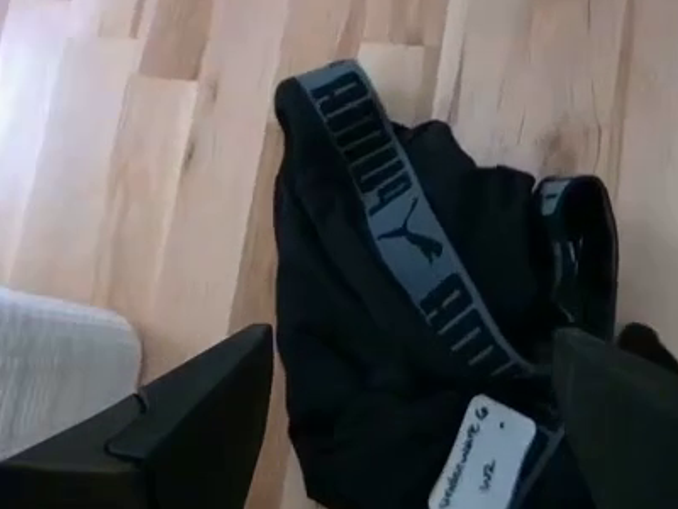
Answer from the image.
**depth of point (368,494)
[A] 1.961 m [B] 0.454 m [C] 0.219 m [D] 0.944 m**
[C] 0.219 m

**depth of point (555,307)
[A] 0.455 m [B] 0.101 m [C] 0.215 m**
[C] 0.215 m

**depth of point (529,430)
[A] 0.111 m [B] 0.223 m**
[B] 0.223 m

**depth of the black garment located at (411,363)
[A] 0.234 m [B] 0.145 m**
[A] 0.234 m

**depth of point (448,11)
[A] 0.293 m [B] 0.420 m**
[A] 0.293 m

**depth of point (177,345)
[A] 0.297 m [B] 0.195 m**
[A] 0.297 m

